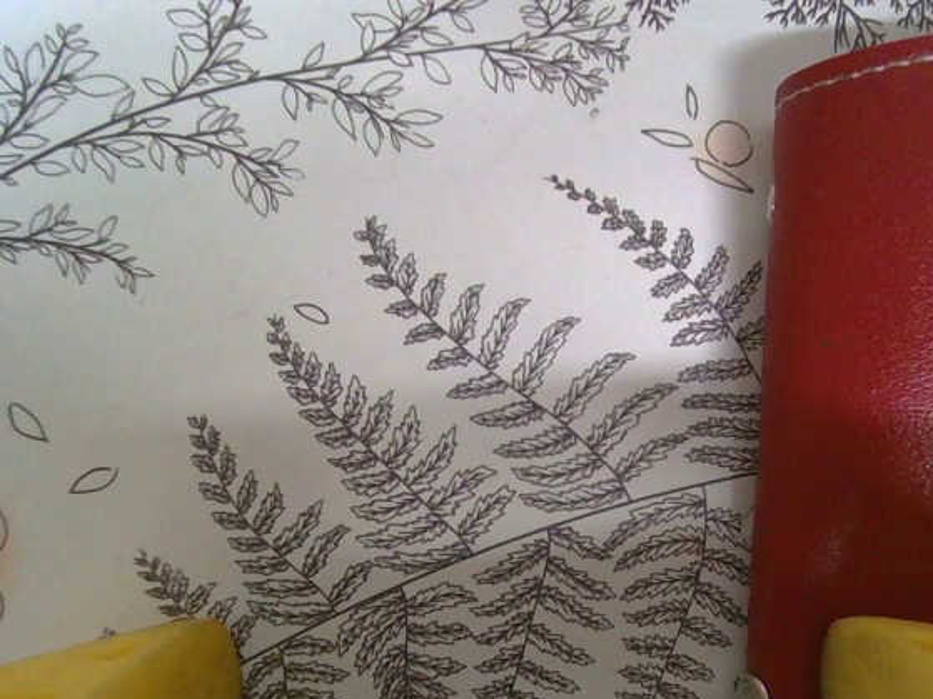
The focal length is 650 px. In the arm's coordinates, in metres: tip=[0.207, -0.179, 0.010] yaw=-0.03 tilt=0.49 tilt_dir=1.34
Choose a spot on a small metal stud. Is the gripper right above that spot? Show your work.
Small metal stud: pixel (751, 691)
Where the gripper would land: (549, 631)
Gap right in the image ≈ 0.029 m
Gap up in the image ≈ -0.009 m
Image right, in the arm's axes = (cos(yaw), sin(yaw)) = (cos(-0.03), sin(-0.03)) = (1.000, -0.030)
Image up, in the arm's axes = (-sin(yaw), cos(yaw)) = (0.030, 1.000)
Move = gap right × image right + gap up × image up = 0.029 × (1.000, -0.030) + (-0.009) × (0.030, 1.000) = (0.029, -0.010) m
Goal = tip + move = (0.207, -0.179) + (0.029, -0.010) = (0.236, -0.189) m
Length of the move = √(0.029² + (-0.010)²) = 0.031 m
Lined up (within 0.02 m)? 0.031 ≥ 0.02, so no
